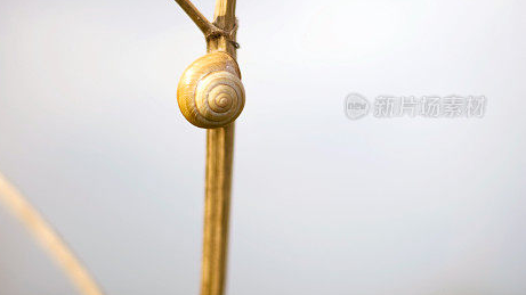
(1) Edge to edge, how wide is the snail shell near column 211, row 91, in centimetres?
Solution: Approx. 1.6 centimetres
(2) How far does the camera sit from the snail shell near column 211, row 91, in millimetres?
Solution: Approx. 236 millimetres
